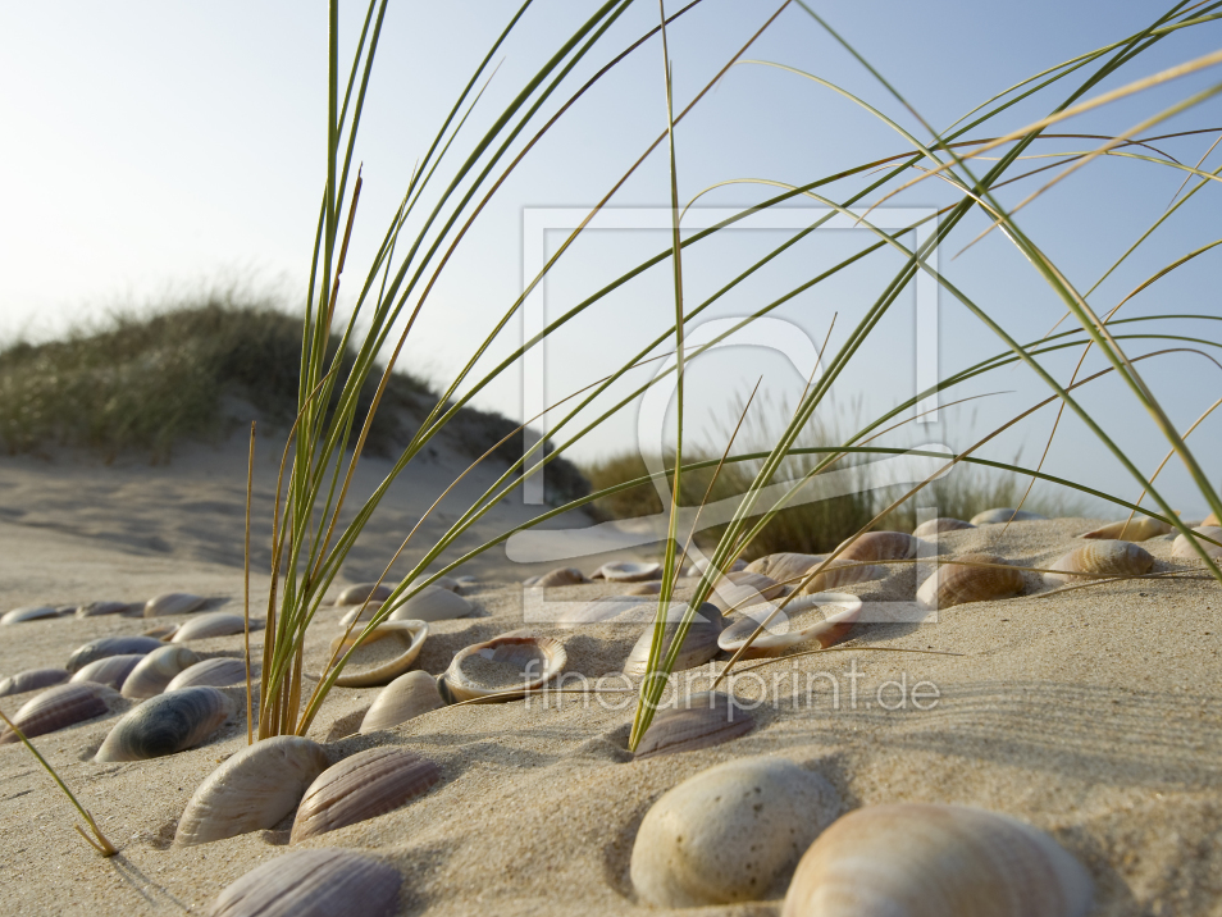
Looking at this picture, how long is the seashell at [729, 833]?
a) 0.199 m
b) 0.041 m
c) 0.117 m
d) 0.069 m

b) 0.041 m

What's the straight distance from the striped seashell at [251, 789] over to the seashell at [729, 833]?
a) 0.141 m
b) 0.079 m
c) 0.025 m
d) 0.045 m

a) 0.141 m

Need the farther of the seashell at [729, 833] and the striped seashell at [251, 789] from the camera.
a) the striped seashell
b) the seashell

a) the striped seashell

